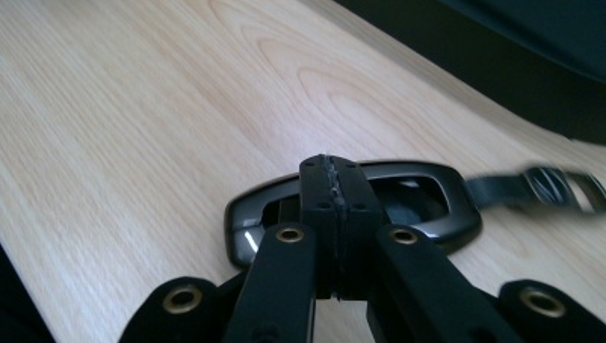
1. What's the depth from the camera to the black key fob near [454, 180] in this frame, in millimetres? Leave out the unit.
109
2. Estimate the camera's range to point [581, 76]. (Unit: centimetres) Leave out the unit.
13.0
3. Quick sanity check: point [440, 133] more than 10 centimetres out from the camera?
yes
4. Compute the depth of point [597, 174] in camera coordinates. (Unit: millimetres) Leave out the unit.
143
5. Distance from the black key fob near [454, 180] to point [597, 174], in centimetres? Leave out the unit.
8.5
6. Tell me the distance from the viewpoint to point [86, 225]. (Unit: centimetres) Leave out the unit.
11.8
